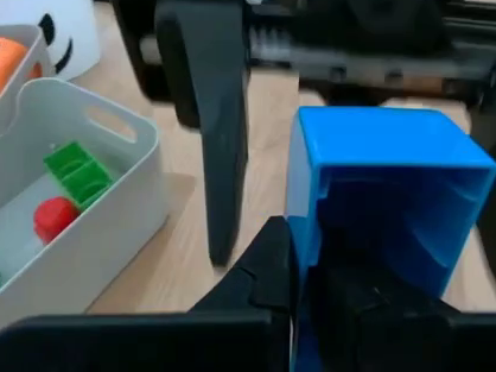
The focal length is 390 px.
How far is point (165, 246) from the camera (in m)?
0.289
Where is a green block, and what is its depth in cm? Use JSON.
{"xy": [78, 171], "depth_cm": 28.2}
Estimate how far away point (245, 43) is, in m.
0.123
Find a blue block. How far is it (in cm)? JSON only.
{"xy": [426, 177], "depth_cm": 8.8}
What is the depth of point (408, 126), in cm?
8.1
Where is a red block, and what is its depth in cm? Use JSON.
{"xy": [55, 215], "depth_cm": 26.5}
